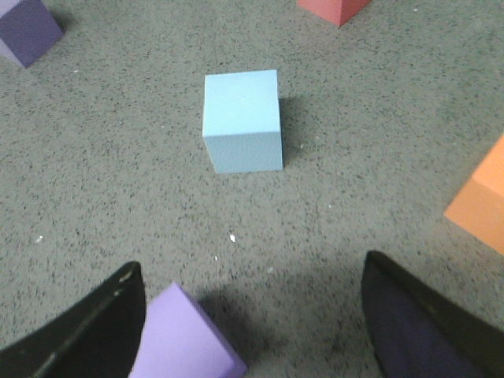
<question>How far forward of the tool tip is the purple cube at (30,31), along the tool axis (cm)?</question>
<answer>34.8 centimetres or so.</answer>
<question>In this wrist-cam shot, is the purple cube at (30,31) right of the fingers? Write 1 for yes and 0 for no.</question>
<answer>0</answer>
